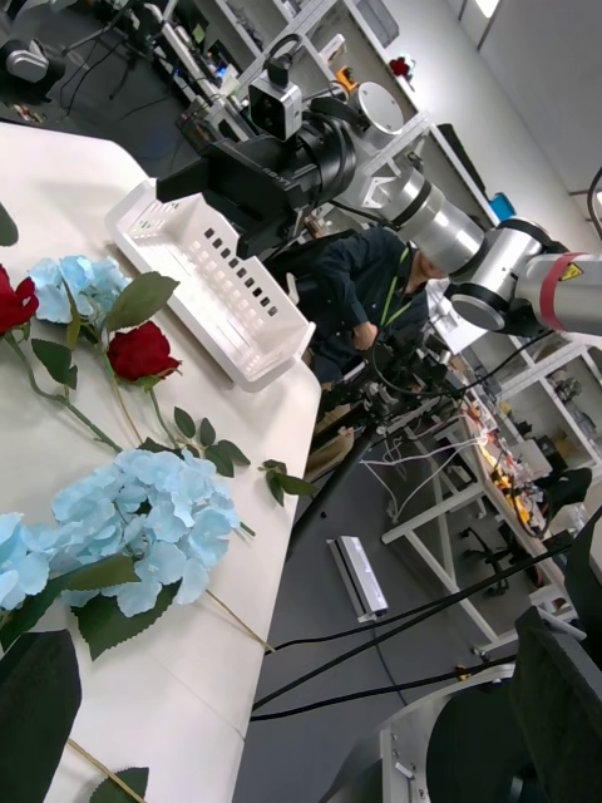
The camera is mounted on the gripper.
1. To shove the red rose at <147, 349> toward the middle of the image, which side of it do you press on, right or left?
left
2. To set a cup down right next to the hydrangea at <93, 291>, which side of the image should it go on, right or left?
left
3. If y increases upward from the bottom of the image, is the y of the hydrangea at <93, 291> minus the y of the stem at <100, 436> positive or negative?
positive
